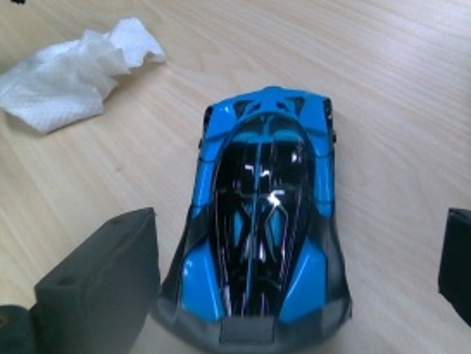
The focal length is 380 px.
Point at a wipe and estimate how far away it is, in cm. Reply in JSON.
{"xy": [52, 90], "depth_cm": 24.1}
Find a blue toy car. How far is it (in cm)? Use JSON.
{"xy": [256, 297], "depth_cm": 12.7}
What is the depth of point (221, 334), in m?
0.122
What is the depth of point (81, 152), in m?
0.229
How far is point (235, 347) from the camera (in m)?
0.119
